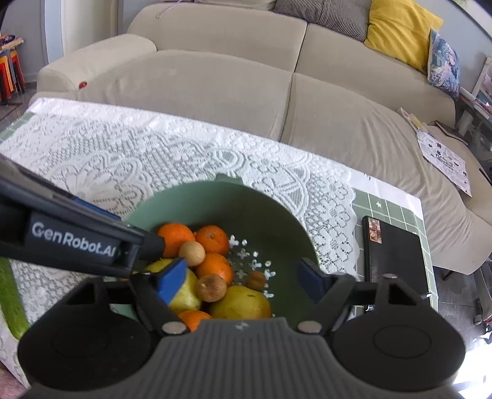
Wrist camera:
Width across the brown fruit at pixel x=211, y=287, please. 0.028 m
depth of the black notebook 0.329 m
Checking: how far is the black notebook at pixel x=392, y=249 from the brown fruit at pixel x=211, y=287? 0.311 m
